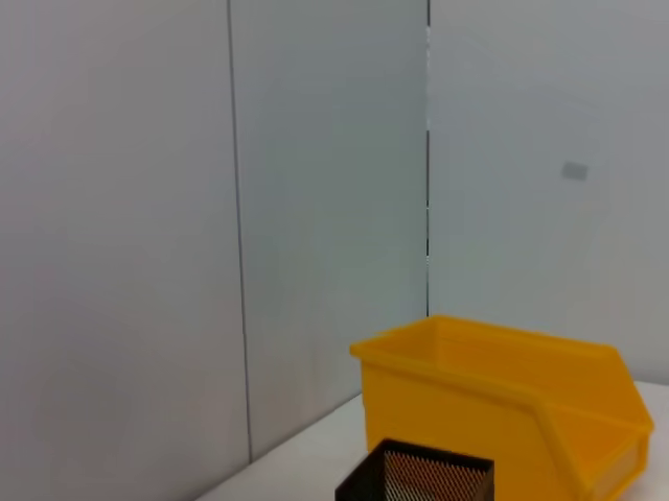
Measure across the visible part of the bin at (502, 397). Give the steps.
True span ≈ 23.5 cm
Edge pixels: (363, 388), (647, 440)
Span in the image = sqrt((647 - 363)^2 + (440 - 388)^2) = 289 px
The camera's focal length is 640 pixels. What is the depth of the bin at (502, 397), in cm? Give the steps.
Distance = focal length * true span / span in the image = 640 * 23.5 / 289 = 52.0 cm
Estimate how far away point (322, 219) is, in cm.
68.8
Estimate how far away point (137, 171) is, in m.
0.48
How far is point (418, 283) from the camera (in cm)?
91.4
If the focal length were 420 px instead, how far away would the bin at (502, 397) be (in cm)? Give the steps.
Distance = focal length * true span / span in the image = 420 * 23.5 / 289 = 34.2 cm
